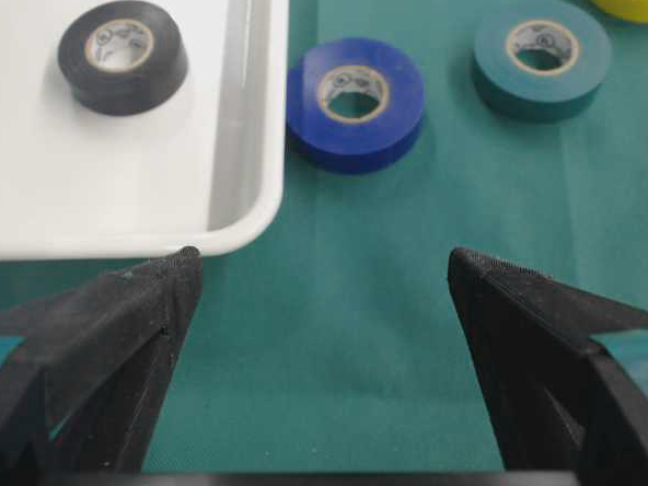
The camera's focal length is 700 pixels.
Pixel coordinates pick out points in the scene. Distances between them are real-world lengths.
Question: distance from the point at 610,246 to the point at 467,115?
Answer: Close to 4 in.

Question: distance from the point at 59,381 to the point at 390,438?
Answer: Close to 9 in.

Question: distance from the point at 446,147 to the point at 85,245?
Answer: Close to 7 in.

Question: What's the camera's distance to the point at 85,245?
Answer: Maybe 12 in.

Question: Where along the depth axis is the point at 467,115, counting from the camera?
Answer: Around 15 in.

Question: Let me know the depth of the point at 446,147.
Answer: Depth: 14 in.

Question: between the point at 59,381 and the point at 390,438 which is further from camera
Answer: The point at 390,438 is farther.

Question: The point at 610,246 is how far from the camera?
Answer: The camera is 13 in from the point at 610,246.

